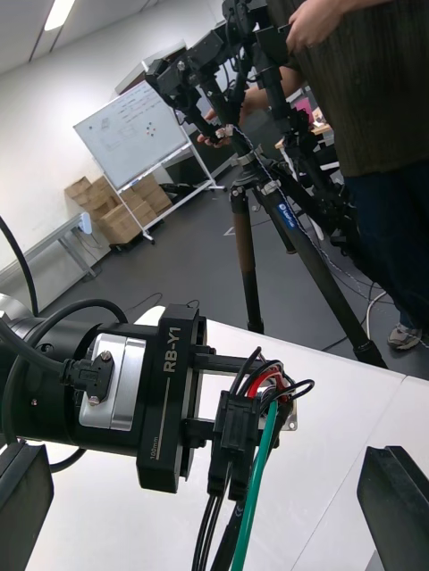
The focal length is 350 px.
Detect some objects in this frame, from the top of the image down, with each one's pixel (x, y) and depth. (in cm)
whiteboard: [135, 131]; 453.8 cm
cardboard box: [102, 183]; 474.7 cm
black tripod: [272, 185]; 76.6 cm
cardboard box: [83, 185]; 460.9 cm
cardboard box: [147, 188]; 497.8 cm
cardboard box: [144, 213]; 493.8 cm
cardboard box: [96, 214]; 480.2 cm
cardboard box: [118, 225]; 476.2 cm
grey sneaker: [401, 337]; 148.7 cm

